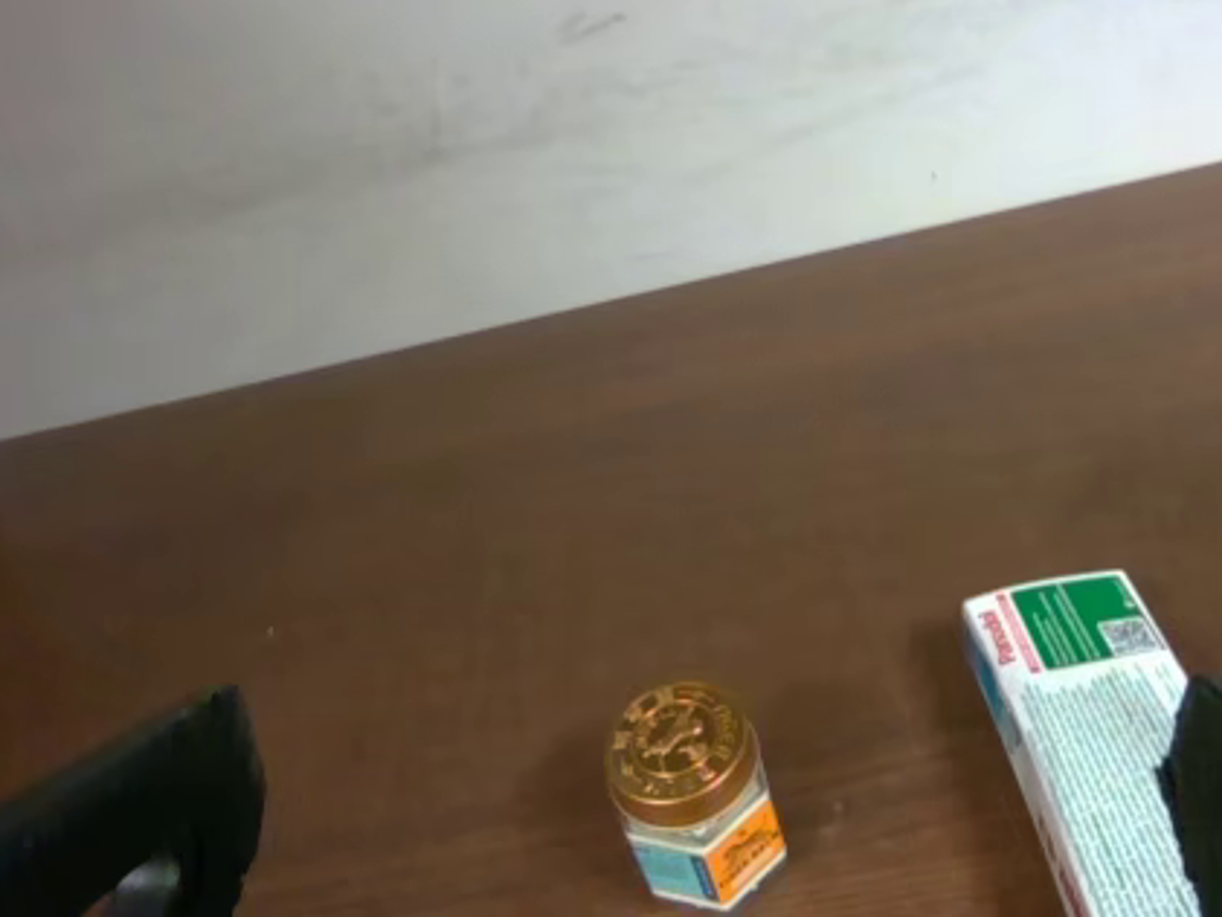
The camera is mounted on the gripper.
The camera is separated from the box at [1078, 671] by 26.2 centimeters.
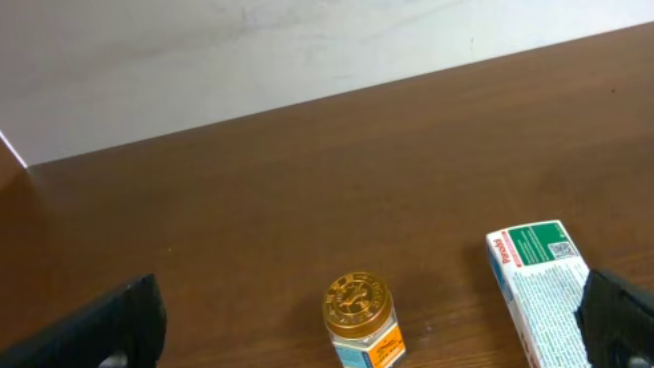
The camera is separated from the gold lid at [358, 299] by 24.1 centimeters.
